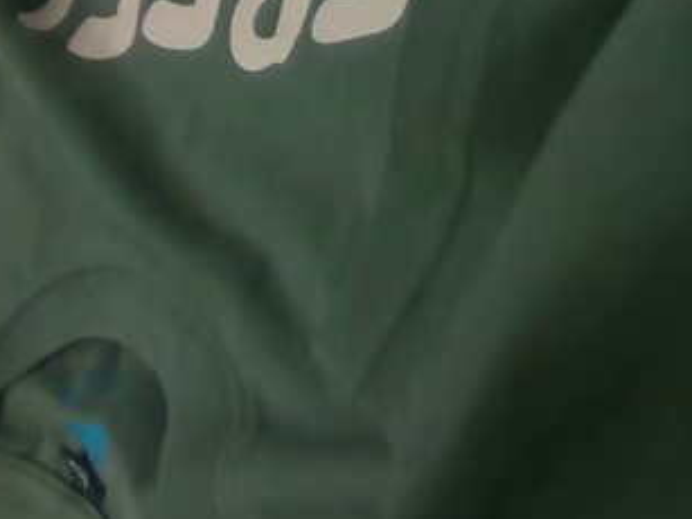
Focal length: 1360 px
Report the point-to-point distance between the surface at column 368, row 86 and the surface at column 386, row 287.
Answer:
4.9 centimeters
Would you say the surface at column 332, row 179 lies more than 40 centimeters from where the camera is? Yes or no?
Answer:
no
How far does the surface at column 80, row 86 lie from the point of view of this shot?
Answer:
39.8 centimeters
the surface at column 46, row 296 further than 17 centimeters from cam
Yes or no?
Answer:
yes
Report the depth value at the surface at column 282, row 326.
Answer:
31.4 centimeters
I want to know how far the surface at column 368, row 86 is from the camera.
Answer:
30.7 centimeters
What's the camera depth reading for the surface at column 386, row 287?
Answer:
28.6 centimeters
